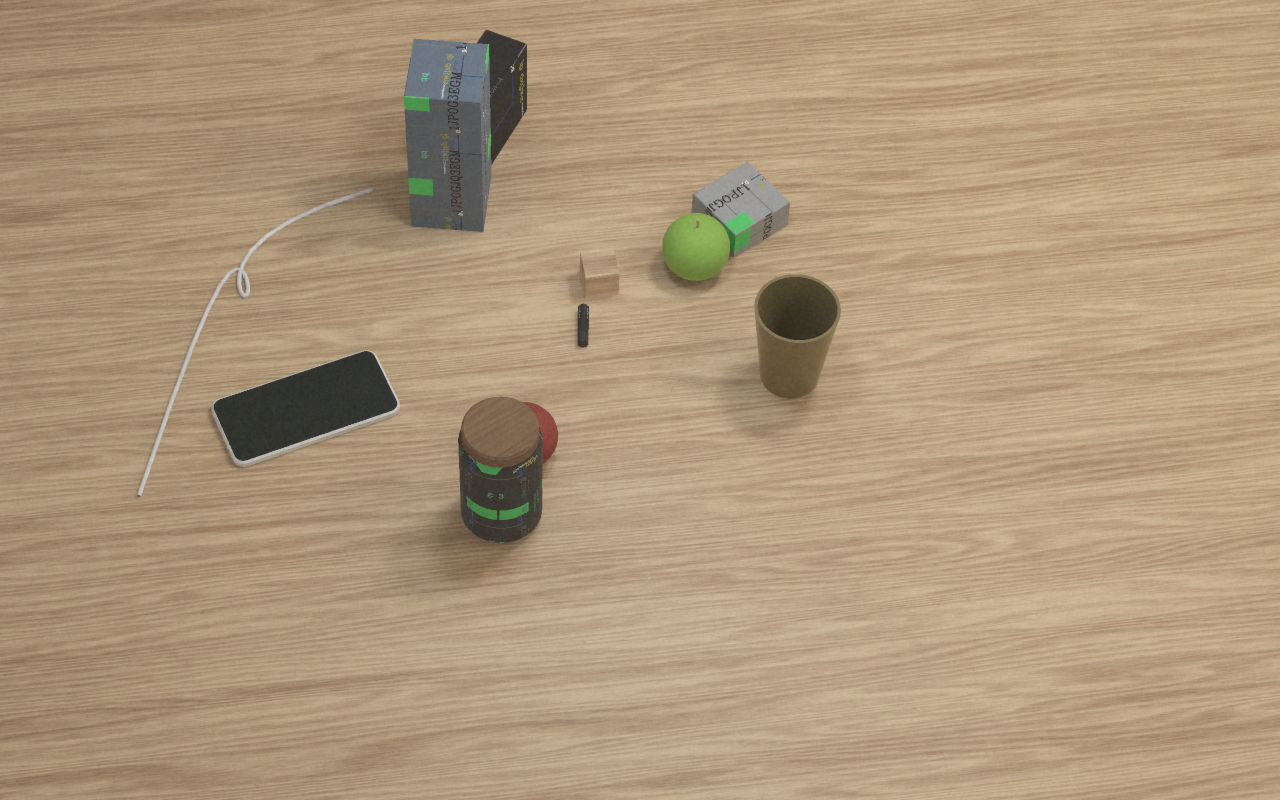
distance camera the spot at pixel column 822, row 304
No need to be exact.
2.6 metres
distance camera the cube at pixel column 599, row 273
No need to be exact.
2.6 metres
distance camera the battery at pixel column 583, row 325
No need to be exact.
2.6 metres
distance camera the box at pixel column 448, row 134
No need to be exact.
2.6 metres
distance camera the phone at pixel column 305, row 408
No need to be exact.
2.6 metres
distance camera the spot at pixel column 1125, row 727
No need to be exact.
2.4 metres
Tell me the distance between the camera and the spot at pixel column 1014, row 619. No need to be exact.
2.5 metres
